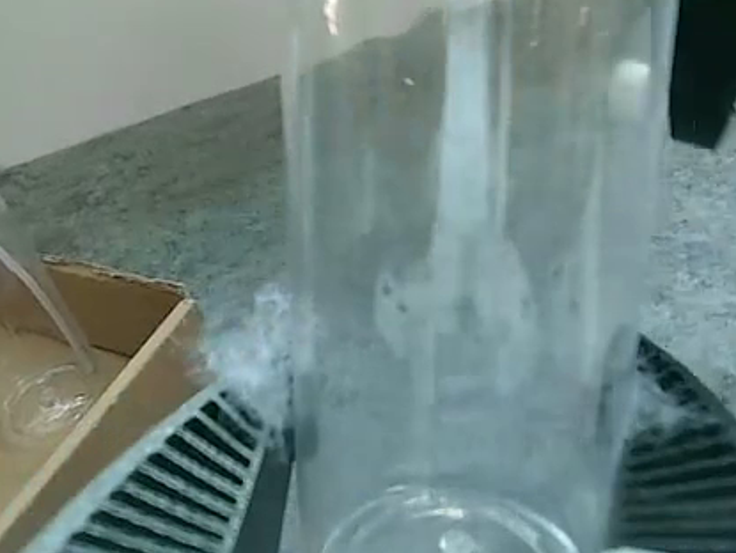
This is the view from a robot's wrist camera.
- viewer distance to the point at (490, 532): 11.3 centimeters.
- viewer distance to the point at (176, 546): 9.1 centimeters.
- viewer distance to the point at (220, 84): 45.0 centimeters.
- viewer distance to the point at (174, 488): 9.8 centimeters.
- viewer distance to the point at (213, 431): 10.8 centimeters.
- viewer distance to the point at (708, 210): 30.3 centimeters.
